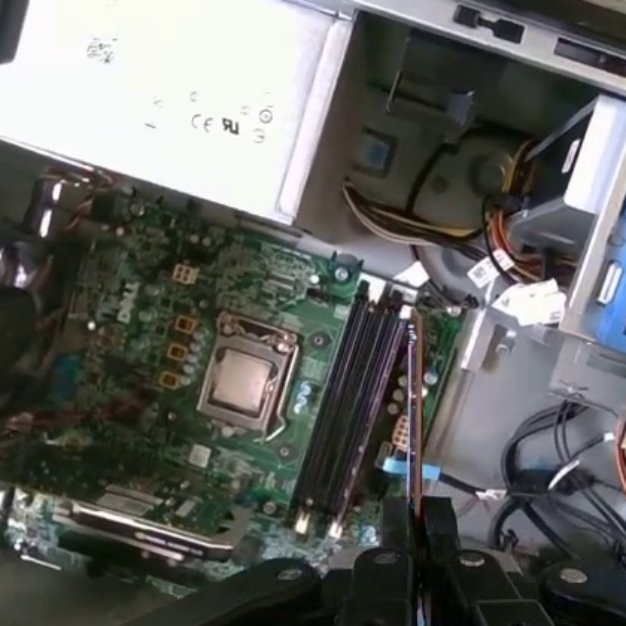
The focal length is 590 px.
Imagine looking back at the camera from the far side of the scene. Would the square silver processor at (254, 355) be on your right or left compared to the white tag at (482, 273)?

right

Of the square silver processor or the white tag at (482, 273), which one would someone be wrong to call the one on the left in this photo?

the white tag

